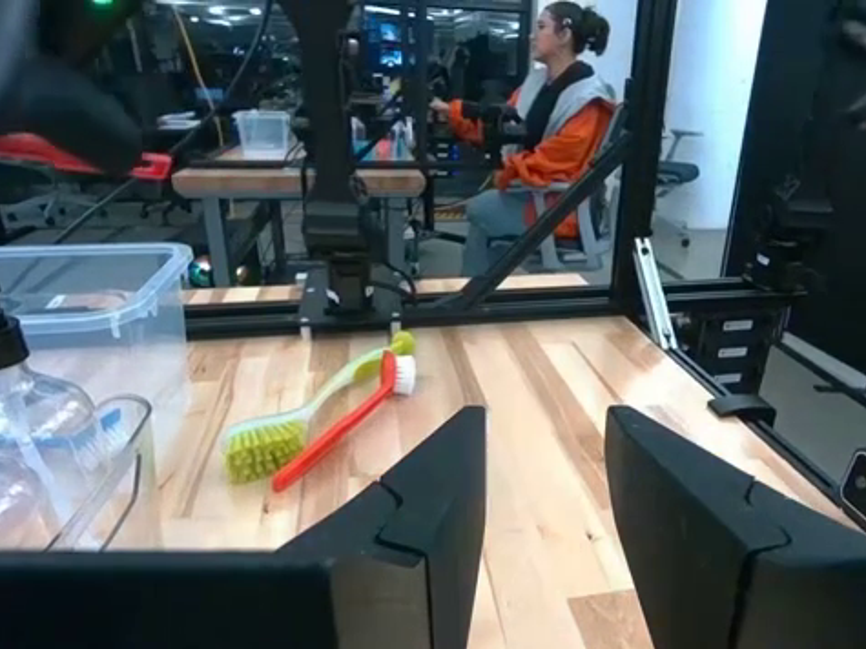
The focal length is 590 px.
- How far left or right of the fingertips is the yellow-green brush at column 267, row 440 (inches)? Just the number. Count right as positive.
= -7.5
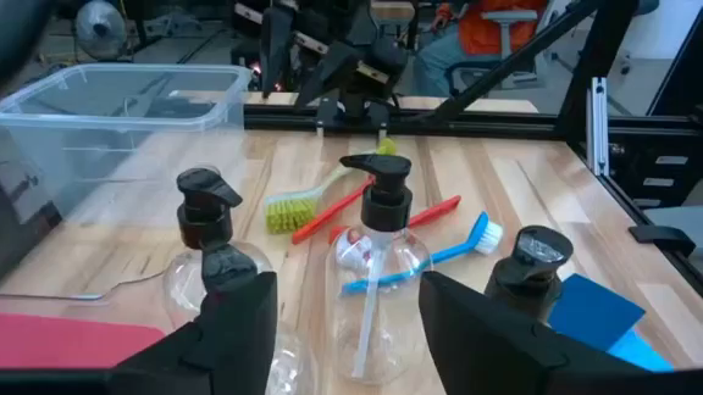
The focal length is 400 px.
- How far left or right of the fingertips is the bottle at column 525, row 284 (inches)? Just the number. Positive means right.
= +3.1
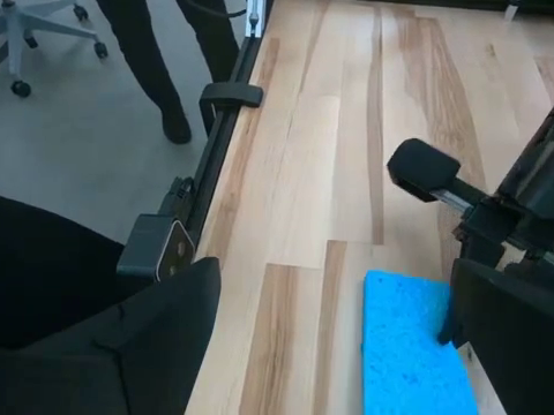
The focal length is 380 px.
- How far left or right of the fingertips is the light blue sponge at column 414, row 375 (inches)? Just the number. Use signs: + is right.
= +2.4
